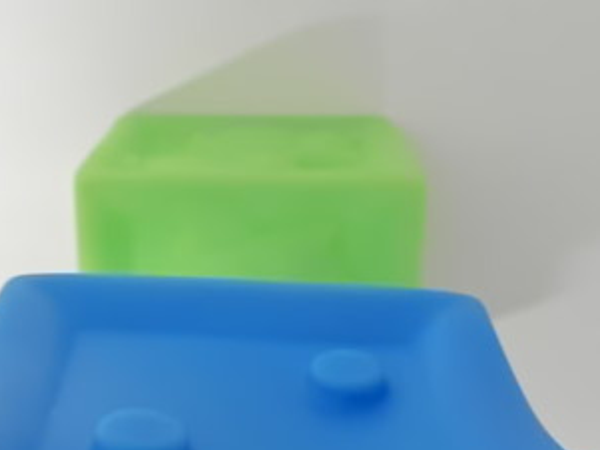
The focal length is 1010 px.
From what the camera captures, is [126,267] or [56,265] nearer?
[126,267]

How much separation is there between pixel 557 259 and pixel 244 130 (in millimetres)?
71

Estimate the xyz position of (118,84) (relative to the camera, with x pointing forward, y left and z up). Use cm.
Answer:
(19.7, 3.6, 2.8)

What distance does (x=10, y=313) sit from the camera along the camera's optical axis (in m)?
0.100

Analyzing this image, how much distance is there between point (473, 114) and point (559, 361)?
5.7cm

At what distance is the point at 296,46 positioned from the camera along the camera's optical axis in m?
0.197

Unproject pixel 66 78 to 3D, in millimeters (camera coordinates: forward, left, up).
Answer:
(197, 46, 29)

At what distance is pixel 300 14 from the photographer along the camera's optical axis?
195 millimetres

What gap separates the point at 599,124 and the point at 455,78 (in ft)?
0.099

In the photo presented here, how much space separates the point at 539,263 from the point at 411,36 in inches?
2.12

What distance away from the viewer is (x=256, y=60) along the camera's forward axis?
0.647ft

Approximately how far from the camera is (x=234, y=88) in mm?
198

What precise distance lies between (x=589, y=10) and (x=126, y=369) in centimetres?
13.7

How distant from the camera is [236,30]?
19.6cm

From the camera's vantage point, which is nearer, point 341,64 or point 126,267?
point 126,267

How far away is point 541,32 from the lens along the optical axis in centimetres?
19.8

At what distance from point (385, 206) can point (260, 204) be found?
19 mm

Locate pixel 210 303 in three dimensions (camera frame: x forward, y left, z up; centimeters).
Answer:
(10.4, 0.9, -0.8)

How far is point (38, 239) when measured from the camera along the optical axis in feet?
0.672

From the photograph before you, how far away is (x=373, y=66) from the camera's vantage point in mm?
198
